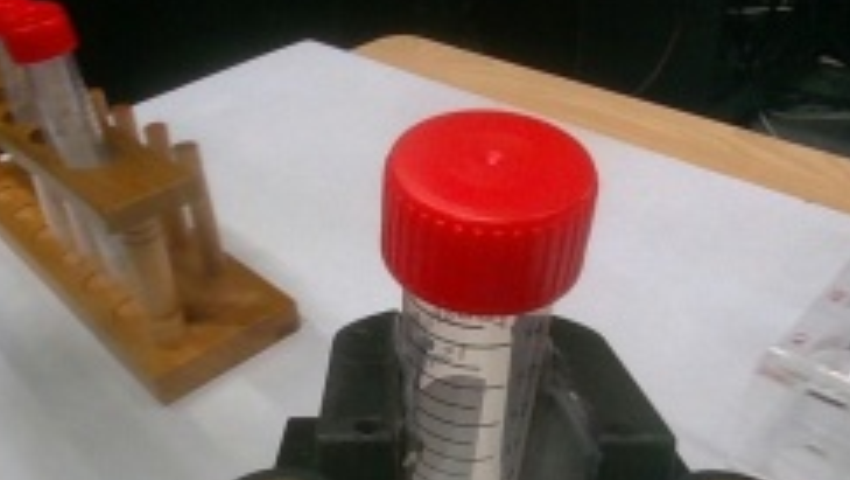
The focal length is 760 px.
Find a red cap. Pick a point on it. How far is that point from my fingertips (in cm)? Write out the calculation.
Where the fingertips would meet: pixel (447, 383), depth ≈ 11.2 cm
Red cap: pixel (487, 173), depth ≈ 6.0 cm
Forward = object depth − fingertip depth = 6.0 − 11.2 = -5.2 cm
Right of the fingertips ≈ -0.1 cm
Down from the fingertips ≈ -2.0 cm
Straight-line distance = √(forward² + right² + down²) = √((-5.2)² + (-0.1)² + (-2.0)²) = 5.6 cm
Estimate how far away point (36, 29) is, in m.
0.24
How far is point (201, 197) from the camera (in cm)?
31.4
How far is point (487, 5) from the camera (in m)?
1.57
